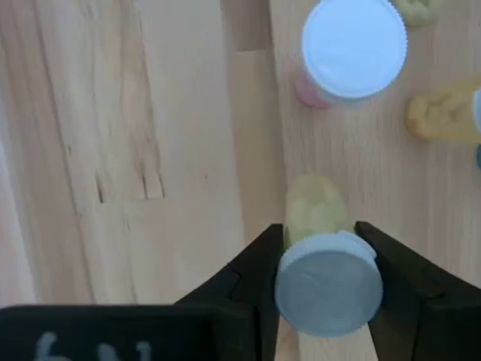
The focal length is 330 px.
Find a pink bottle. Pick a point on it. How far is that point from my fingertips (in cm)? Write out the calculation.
Where the fingertips would meet: pixel (317, 238), depth ≈ 10.9 cm
Pink bottle: pixel (354, 50), depth ≈ 7.9 cm
Ahead = object depth - fingertip depth = 7.9 - 10.9 = -3.0 cm
Right of the fingertips ≈ 0.6 cm
Down from the fingertips ≈ -5.1 cm
Straight-line distance = √(ahead² + right² + down²) = √((-3.0)² + 0.6² + (-5.1)²) = 5.9 cm
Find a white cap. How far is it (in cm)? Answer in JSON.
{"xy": [329, 287], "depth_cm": 7.8}
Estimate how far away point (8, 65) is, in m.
0.177
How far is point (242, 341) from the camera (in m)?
0.061
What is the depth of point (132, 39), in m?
0.177
